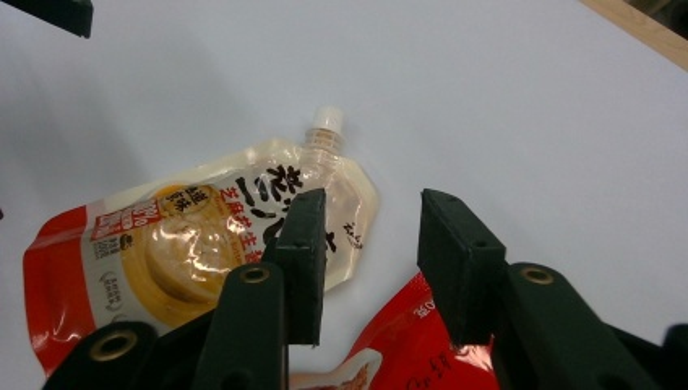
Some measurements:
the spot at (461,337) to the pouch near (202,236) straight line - 12.9 cm
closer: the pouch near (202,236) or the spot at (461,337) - the spot at (461,337)
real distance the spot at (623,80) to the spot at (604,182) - 11.0 cm
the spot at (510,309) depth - 6.4 cm
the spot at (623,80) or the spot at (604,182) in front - the spot at (604,182)
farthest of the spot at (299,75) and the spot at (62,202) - the spot at (299,75)
